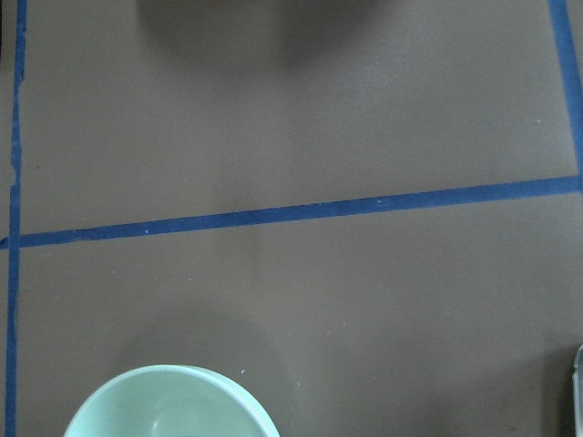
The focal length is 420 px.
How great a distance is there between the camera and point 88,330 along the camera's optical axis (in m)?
0.302

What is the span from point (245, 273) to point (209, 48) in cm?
16.6

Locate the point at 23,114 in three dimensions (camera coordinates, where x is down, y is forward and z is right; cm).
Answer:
(-8.3, 33.7, -21.6)

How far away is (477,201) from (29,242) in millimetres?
322

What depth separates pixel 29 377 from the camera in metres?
0.308

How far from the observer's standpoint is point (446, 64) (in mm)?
273

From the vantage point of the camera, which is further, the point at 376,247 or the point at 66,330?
the point at 66,330

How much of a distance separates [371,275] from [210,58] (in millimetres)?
192

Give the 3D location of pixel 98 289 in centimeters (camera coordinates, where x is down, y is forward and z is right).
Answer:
(5.3, 30.4, -14.0)

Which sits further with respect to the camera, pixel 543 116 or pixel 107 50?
pixel 107 50

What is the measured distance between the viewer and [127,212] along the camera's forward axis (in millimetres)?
307

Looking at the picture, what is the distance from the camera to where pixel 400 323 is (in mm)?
260

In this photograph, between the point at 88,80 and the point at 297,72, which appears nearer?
the point at 297,72

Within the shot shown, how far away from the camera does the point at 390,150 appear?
0.896ft

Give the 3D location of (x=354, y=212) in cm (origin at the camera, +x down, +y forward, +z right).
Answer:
(-0.3, 27.3, 4.0)

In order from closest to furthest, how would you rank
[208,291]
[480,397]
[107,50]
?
1. [480,397]
2. [208,291]
3. [107,50]

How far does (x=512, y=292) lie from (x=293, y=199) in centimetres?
14.5

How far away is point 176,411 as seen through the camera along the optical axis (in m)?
0.273

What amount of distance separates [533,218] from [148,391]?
0.840 ft

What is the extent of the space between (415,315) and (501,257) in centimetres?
6.2

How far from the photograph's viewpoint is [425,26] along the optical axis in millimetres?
278

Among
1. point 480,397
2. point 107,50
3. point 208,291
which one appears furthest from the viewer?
point 107,50

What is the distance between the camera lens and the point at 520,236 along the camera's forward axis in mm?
252
